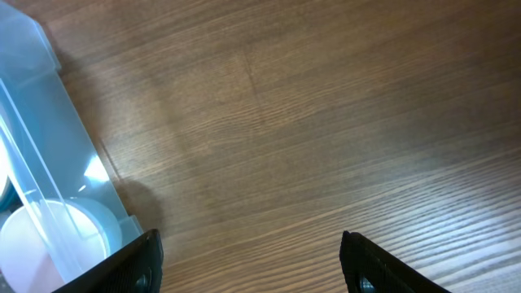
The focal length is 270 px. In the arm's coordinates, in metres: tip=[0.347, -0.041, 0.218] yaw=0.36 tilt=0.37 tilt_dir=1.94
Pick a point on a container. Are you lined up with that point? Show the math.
Container: pixel (50, 159)
Going straight down, the gripper lands at: (259, 162)
Gap right in the image ≈ -0.201 m
Gap up in the image ≈ 0.011 m
Image right, in the arm's axes = (cos(yaw), sin(yaw)) = (cos(0.36), sin(0.36)) = (0.936, 0.352)
Image up, in the arm's axes = (-sin(yaw), cos(yaw)) = (-0.352, 0.936)
Move = gap right × image right + gap up × image up = -0.201 × (0.936, 0.352) + 0.011 × (-0.352, 0.936) = (-0.192, -0.060) m
Target = tip + move = (0.347, -0.041) + (-0.192, -0.060) = (0.155, -0.101) m
Distance to move = √((-0.192)² + (-0.060)²) = 0.201 m
Lined up (within 0.02 m)? 0.201 ≥ 0.02, so no
